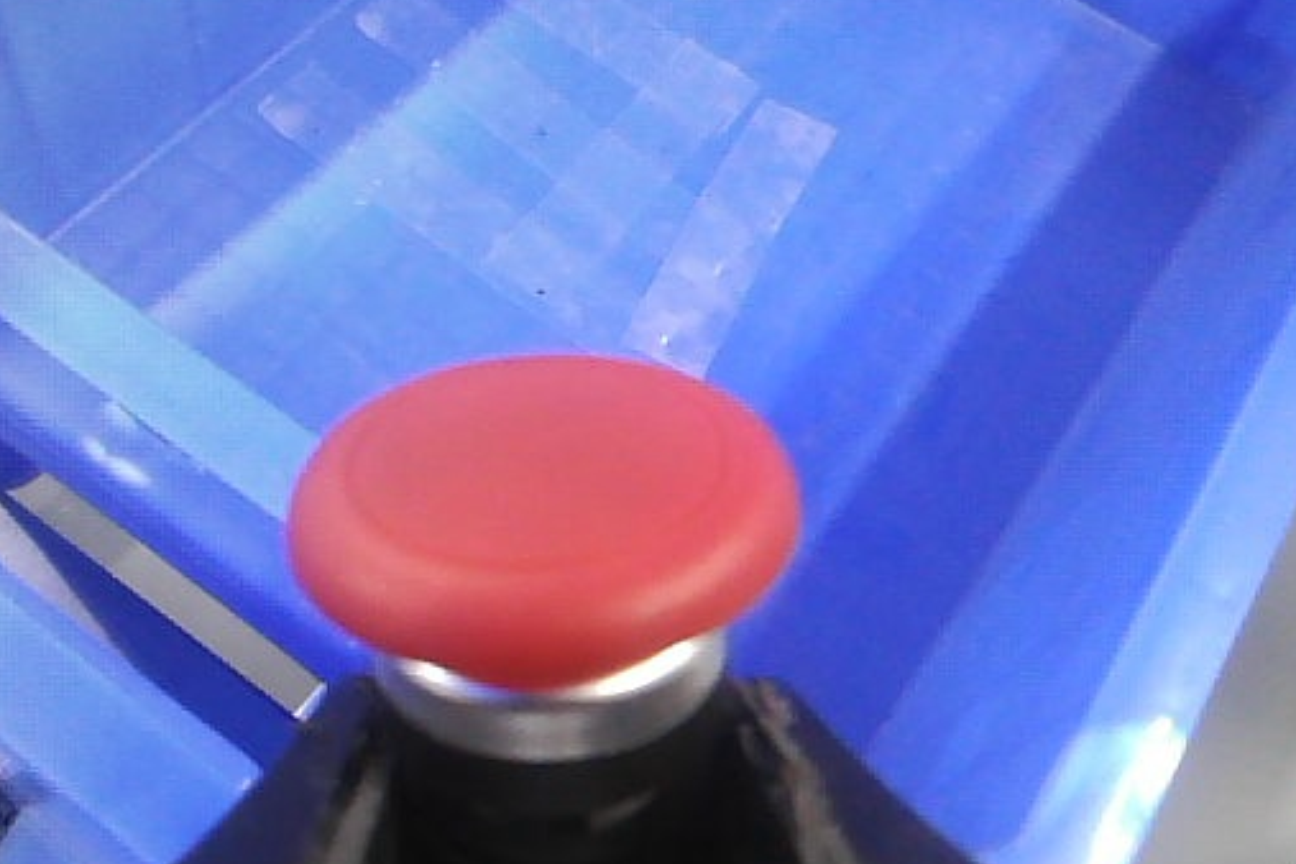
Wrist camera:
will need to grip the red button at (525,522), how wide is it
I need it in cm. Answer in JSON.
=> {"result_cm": 4}
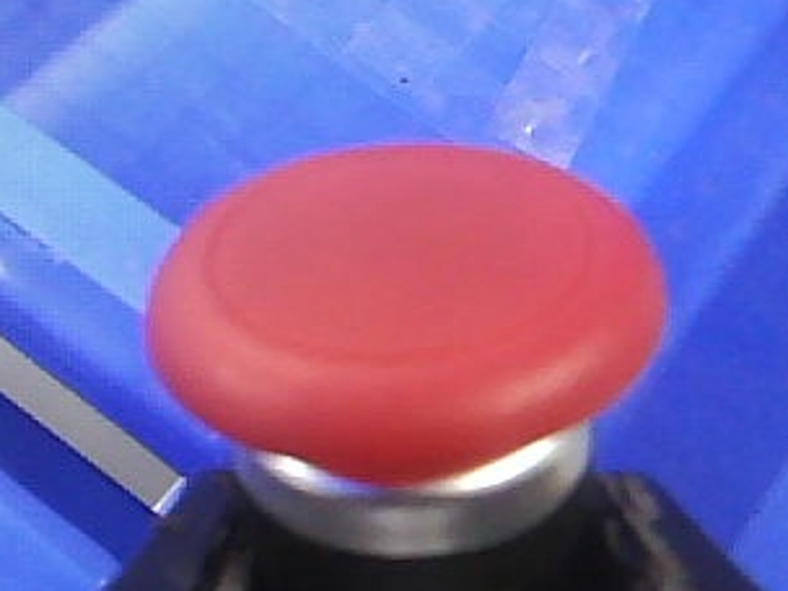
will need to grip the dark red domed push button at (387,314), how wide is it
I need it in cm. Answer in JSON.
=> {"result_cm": 4}
